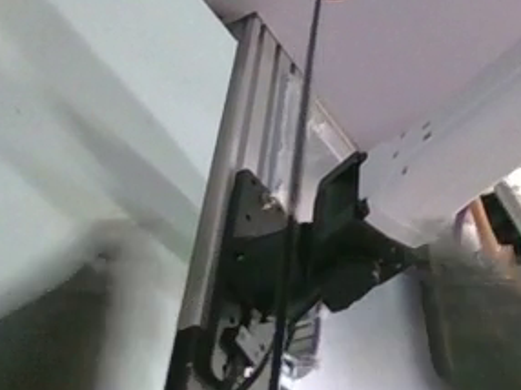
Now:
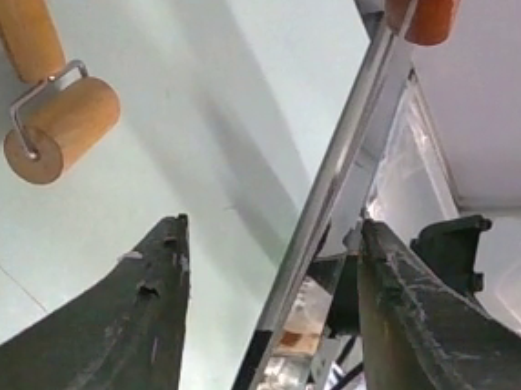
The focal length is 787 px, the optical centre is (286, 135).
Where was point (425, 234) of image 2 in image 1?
[319, 190]
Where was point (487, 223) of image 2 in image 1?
[363, 155]
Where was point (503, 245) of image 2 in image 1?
[378, 165]
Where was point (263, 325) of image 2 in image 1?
[185, 322]
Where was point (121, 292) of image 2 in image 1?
on the gripper
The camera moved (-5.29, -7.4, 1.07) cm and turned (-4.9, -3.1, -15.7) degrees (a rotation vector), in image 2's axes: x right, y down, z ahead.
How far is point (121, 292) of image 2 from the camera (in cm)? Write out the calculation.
Same point in image 1: it moves with the camera, so can't triangulate
Estimated depth ≈ 10.4 cm
